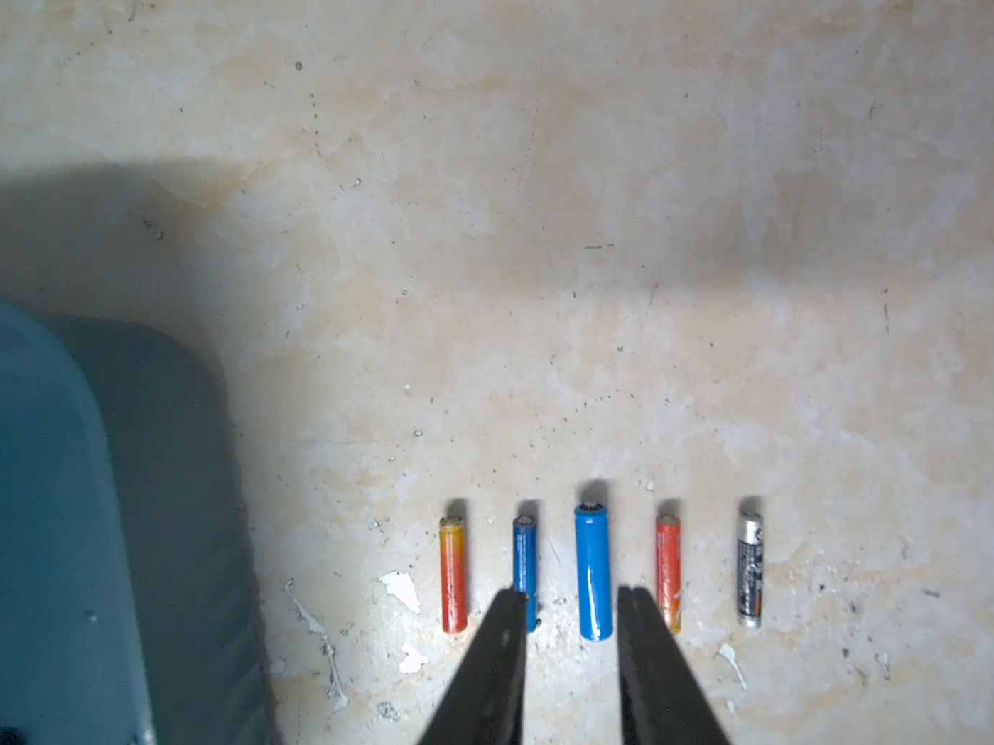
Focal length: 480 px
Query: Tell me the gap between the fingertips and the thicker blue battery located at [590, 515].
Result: 0.099 metres
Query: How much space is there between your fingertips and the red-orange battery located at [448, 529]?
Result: 0.109 metres
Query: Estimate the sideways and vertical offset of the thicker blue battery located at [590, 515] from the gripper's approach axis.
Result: right by 0.016 metres / down by 0.054 metres
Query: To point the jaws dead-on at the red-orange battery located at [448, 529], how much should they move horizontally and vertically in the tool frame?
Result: left by 0.042 metres / down by 0.061 metres
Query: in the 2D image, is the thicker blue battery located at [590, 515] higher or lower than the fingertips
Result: higher
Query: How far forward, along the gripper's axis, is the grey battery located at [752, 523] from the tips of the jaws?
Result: 0.084 metres
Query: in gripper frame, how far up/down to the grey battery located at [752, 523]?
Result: down by 0.061 metres
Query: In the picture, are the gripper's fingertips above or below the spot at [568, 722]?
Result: above
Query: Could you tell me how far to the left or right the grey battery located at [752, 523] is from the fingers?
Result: right by 0.082 metres
